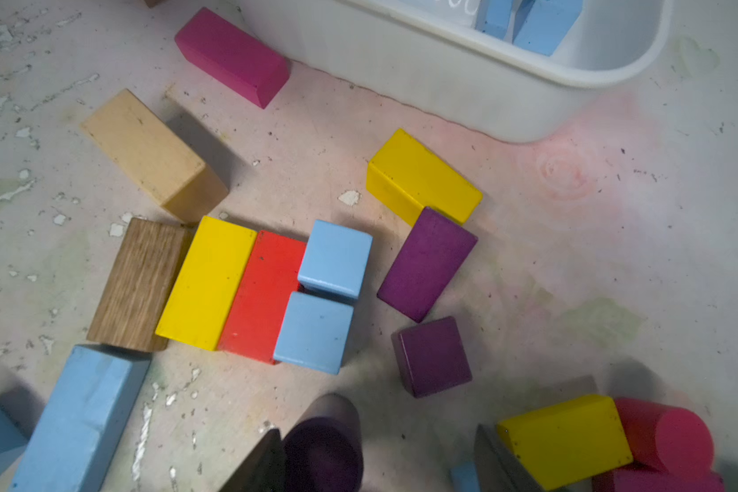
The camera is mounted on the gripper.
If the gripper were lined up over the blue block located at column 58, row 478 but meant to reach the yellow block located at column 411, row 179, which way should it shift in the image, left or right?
Right
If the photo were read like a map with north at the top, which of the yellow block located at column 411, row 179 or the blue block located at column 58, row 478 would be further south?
The blue block
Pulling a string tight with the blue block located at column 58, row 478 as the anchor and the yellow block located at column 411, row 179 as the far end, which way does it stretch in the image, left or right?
Right
